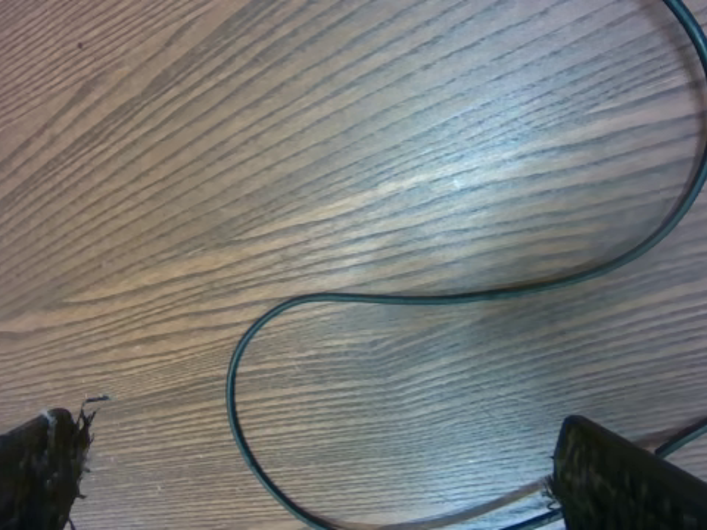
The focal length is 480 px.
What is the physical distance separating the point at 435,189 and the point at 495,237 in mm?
35

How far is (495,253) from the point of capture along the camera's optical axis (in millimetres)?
222

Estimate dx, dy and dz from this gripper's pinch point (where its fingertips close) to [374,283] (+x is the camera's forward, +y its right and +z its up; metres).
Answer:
(0.145, 0.016, 0.025)

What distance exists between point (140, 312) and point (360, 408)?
145 mm

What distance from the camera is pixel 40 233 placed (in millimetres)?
300

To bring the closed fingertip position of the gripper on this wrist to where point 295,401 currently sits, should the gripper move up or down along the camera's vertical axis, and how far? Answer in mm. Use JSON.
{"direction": "down", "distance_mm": 40}

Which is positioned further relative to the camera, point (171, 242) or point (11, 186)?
point (11, 186)

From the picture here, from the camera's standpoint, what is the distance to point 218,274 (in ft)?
0.87

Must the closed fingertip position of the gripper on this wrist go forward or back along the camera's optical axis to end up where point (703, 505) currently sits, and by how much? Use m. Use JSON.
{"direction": "back", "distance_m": 0.030}

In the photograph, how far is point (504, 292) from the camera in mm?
223

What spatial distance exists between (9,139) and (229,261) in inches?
7.11

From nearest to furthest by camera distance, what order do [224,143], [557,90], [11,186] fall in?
[557,90] → [224,143] → [11,186]

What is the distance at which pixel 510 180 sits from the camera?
21.6 cm

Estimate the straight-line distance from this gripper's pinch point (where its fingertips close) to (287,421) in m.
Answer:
0.18

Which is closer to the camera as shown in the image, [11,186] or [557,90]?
[557,90]

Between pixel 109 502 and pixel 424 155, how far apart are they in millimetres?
303

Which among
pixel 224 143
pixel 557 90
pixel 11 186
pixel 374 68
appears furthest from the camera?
pixel 11 186

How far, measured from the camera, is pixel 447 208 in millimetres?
226

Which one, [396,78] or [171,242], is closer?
[396,78]

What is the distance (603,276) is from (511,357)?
0.05 metres

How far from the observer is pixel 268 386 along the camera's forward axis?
0.27 metres

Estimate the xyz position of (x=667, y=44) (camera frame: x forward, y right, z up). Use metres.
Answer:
(0.194, 0.124, 0.087)

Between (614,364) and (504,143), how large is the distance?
0.11 metres

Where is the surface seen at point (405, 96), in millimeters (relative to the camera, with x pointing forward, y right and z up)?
(225, 24, 79)

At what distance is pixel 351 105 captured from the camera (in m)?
0.23

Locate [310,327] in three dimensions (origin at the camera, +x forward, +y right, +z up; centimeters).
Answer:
(25.3, -2.3, -3.3)

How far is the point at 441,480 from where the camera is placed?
24.3cm
